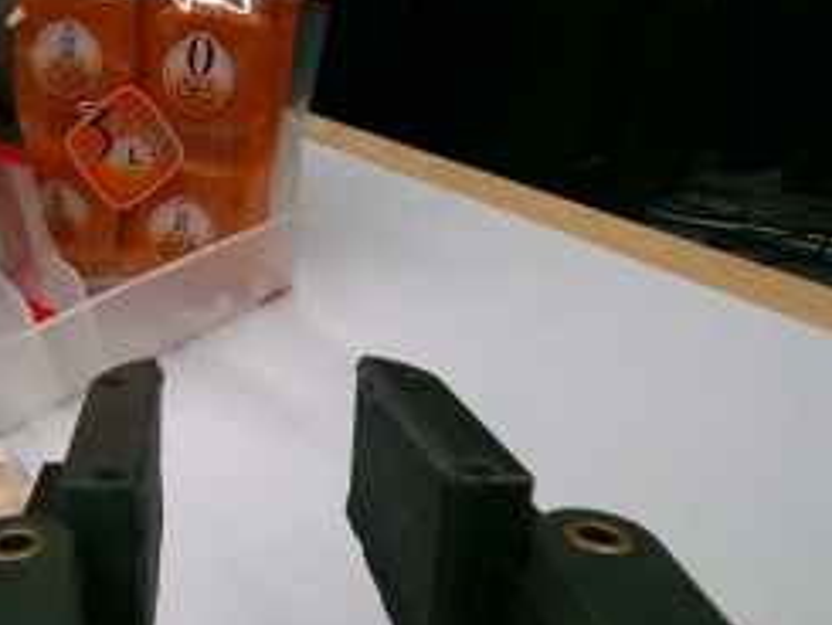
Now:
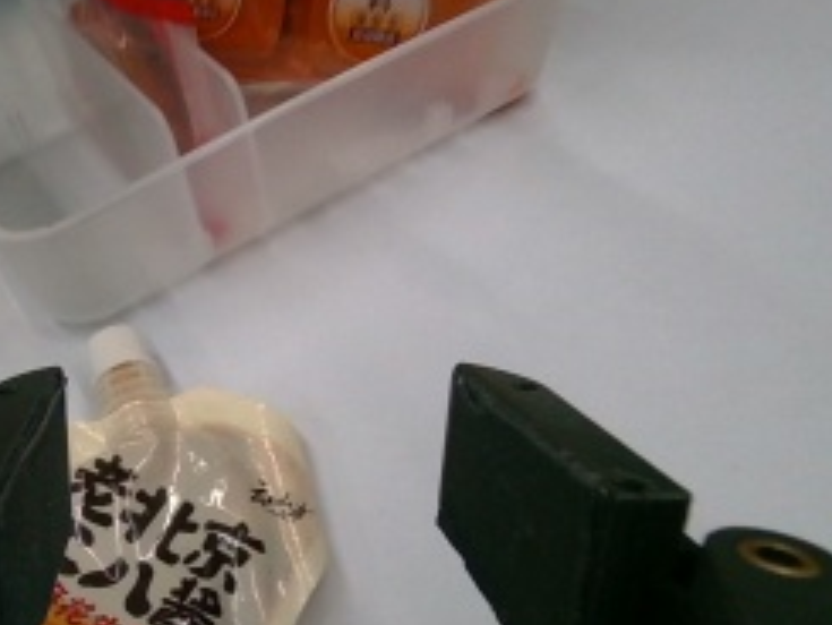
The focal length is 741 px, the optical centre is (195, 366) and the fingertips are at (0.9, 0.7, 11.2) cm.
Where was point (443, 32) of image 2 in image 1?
[217, 247]
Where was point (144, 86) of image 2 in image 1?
[12, 278]
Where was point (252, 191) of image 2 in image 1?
[91, 349]
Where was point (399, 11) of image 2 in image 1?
[193, 233]
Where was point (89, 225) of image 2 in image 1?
out of view
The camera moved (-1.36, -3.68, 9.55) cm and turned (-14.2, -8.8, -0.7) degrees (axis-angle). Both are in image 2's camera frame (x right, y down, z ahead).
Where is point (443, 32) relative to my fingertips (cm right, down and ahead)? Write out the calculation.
Same point in image 1: (217, 247)
Lens distortion: small
Corrected for the turn = (217, 247) rotated by (14.2, 8.8, 0.7) degrees = (342, 43)
Disparity in x = 342 − 443 = -101 px
Pixels from centre = 342 − 195 = 147 px
Depth = (focal length × move right − pixels from centre × move ahead) ÷ disparity = (741 × (-1.36) − 147 × 9.55) ÷ (-101) = (-1007.76 − 1403.85) ÷ (-101) = -2411.61 ÷ (-101) = 23.9 cm
Right of the camera = (x − centre x) × depth ÷ focal length = (443 − 195) × 23.9 ÷ 741 = 8.0 cm
Down from the camera = (y − centre y) × depth ÷ focal length = (32 − 366) × 23.9 ÷ 741 = -10.8 cm
From the fingertips = (right, down, depth) − fingertips = (8.0, -10.8, 23.9) − (0.9, 0.7, 11.2) = (7.1, -11.5, 12.7) cm
Between the fingers? no
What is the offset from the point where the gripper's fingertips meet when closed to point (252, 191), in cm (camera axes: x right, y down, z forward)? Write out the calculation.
Same point in image 1: (91, 349)
Lens distortion: small
Corrected for the turn = (91, 349) rotated by (14.2, 8.8, 0.7) degrees = (206, 160)
Disparity in x = 206 − 252 = -46 px
Pixels from centre = 206 − 195 = 11 px
Depth = (focal length × move right − pixels from centre × move ahead) ÷ disparity = (741 × (-1.36) − 11 × 9.55) ÷ (-46) = (-1007.76 − 105.05) ÷ (-46) = -1112.81 ÷ (-46) = 24.2 cm
Right of the camera = (x − centre x) × depth ÷ focal length = (252 − 195) × 24.2 ÷ 741 = 1.9 cm
Down from the camera = (y − centre y) × depth ÷ focal length = (191 − 366) × 24.2 ÷ 741 = -5.7 cm
From the fingertips = (right, down, depth) − fingertips = (1.9, -5.7, 24.2) − (0.9, 0.7, 11.2) = (1.0, -6.4, 13.0) cm
Between the fingers? no
